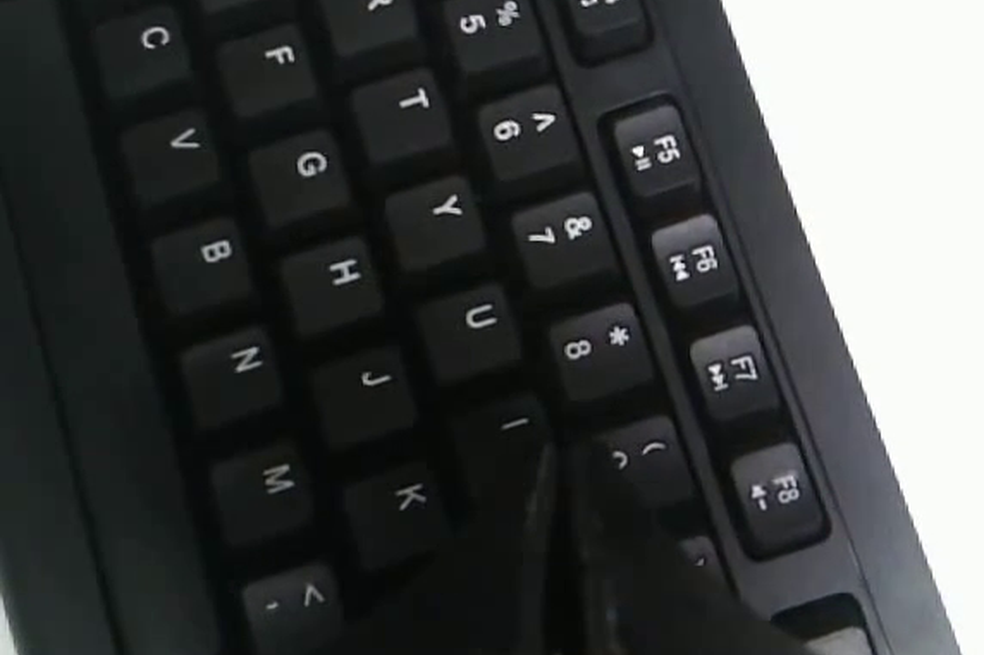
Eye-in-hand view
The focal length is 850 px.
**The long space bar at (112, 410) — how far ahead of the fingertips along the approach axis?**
I'd say 2.3cm.

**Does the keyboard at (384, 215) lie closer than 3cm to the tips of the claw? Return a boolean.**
false

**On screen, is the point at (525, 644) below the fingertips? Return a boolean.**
True.

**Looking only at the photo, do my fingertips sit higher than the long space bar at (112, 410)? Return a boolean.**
False.

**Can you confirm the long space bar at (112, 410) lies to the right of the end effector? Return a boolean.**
false

